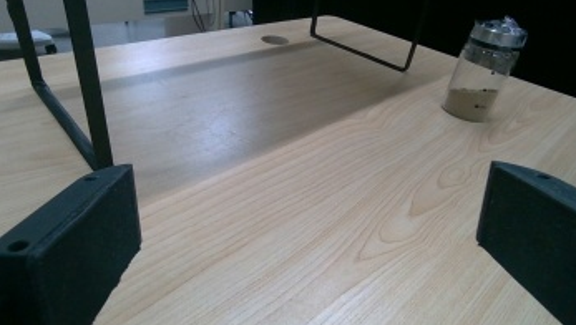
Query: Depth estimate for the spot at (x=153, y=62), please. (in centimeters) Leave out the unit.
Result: 55.5
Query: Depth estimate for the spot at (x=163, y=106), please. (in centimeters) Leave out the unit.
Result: 44.5
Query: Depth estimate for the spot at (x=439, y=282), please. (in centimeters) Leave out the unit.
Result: 27.5
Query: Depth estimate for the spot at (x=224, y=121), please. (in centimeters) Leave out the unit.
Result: 43.2
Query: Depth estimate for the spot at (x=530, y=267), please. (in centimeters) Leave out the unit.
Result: 8.4
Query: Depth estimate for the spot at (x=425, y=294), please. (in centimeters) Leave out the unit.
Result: 26.5
